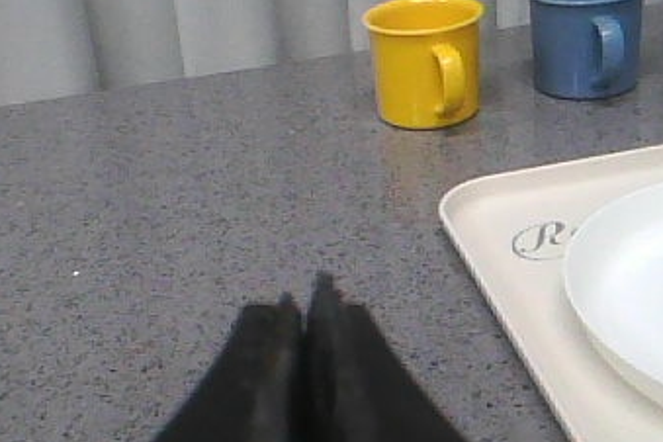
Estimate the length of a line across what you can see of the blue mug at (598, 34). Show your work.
Actual size ≈ 6.7 cm
Edges: (532, 34), (640, 34)
Apparent size = 640 - 532 = 108 px
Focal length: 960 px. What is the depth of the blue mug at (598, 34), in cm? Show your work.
Distance from the camera = focal length * actual size / apparent size = 960 * 6.7 / 108 = 59.6 cm
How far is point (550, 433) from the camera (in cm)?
35.3
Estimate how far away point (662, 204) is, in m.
0.466
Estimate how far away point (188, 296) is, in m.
0.467
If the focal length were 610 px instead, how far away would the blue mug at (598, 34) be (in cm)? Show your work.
Distance from the camera = focal length * actual size / apparent size = 610 * 6.7 / 108 = 37.8 cm
